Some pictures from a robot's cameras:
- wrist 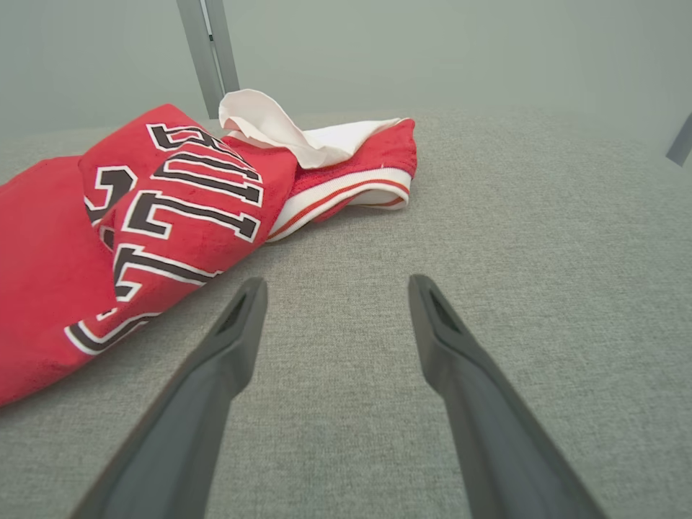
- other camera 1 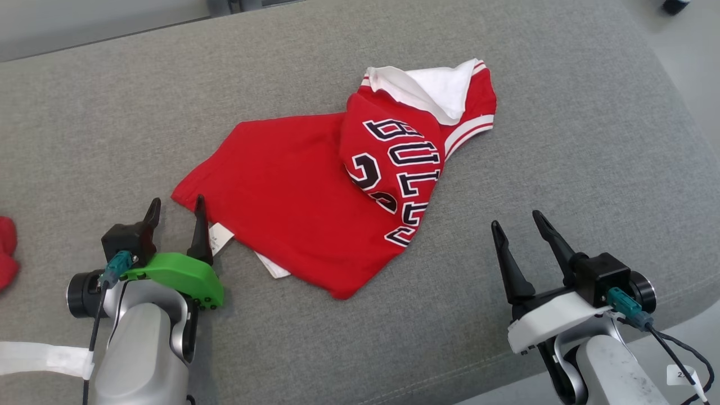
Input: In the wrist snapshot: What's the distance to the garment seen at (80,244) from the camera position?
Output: 198 mm
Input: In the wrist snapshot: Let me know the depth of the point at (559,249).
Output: 221 mm
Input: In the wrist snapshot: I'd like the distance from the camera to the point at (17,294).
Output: 167 mm
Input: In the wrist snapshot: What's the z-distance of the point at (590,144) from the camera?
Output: 333 mm
